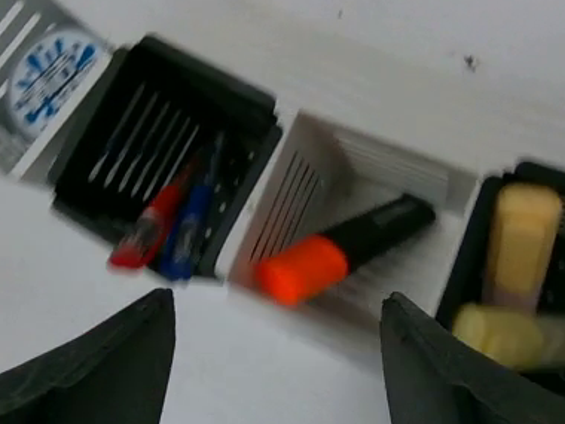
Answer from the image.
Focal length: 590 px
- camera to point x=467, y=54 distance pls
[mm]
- 322 mm
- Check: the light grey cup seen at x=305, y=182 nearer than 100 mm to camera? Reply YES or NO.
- NO
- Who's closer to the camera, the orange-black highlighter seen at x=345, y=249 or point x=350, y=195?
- the orange-black highlighter seen at x=345, y=249
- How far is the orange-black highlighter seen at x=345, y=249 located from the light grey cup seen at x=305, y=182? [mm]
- 35 mm
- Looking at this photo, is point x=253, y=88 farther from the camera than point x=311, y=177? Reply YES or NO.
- NO
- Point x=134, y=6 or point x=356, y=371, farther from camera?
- point x=134, y=6
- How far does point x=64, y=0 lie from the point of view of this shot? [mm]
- 278 mm
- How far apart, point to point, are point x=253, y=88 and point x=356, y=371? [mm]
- 162 mm
